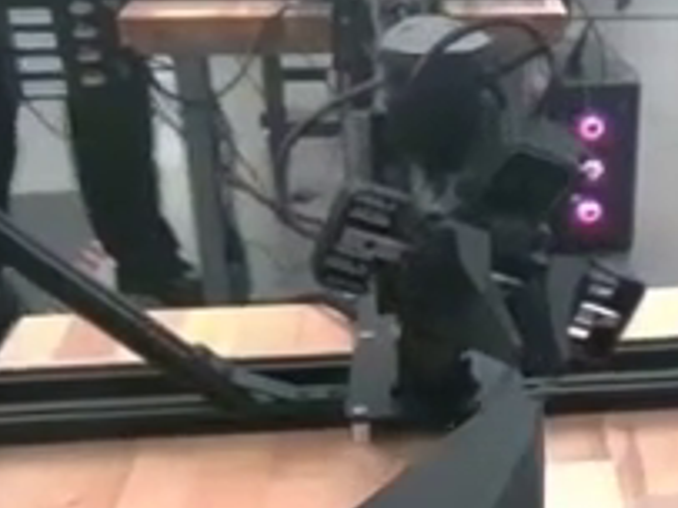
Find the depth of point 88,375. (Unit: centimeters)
Roughly 85.3 cm
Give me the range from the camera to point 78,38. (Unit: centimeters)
Roughly 207.7 cm
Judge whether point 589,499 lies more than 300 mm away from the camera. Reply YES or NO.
YES
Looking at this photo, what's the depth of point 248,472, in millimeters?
Roughly 760 mm
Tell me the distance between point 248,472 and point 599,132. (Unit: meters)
Roughly 2.068 m
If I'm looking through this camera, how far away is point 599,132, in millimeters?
Roughly 2649 mm
